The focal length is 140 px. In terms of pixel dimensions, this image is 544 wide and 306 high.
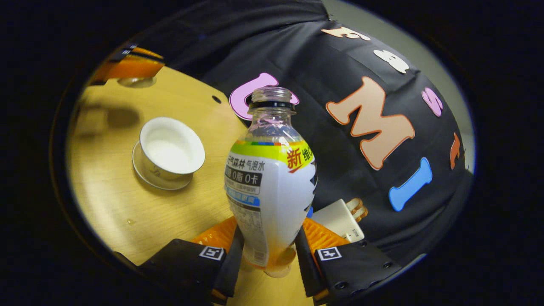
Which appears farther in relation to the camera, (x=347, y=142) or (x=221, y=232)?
(x=347, y=142)

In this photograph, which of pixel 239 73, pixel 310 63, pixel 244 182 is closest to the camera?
pixel 244 182

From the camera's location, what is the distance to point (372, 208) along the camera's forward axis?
0.453 m

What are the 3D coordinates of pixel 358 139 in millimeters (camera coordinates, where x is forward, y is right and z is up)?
(506, 372, 85)

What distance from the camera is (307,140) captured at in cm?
59.6

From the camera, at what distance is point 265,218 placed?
0.241ft

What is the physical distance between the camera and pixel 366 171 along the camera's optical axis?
48.6 cm

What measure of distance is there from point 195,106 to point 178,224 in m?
0.449

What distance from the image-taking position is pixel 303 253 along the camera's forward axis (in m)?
0.075

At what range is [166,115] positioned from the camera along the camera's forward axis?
0.854 feet

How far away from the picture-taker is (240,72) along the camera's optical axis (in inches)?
27.66

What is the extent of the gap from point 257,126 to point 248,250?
12.3 centimetres

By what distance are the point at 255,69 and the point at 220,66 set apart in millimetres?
243

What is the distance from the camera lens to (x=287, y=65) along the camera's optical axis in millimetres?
630

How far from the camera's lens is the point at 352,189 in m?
0.508

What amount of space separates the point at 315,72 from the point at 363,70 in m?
0.287

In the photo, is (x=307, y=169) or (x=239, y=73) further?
(x=239, y=73)

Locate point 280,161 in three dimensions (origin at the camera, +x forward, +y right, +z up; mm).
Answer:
(68, 4, -3)

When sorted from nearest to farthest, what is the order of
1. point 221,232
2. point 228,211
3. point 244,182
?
point 244,182 → point 221,232 → point 228,211

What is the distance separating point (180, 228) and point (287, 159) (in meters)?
0.185

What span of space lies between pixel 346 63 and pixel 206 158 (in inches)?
33.22

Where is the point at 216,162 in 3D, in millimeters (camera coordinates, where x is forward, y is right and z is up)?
(310, -134, -17)

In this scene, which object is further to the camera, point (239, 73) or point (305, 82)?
point (239, 73)
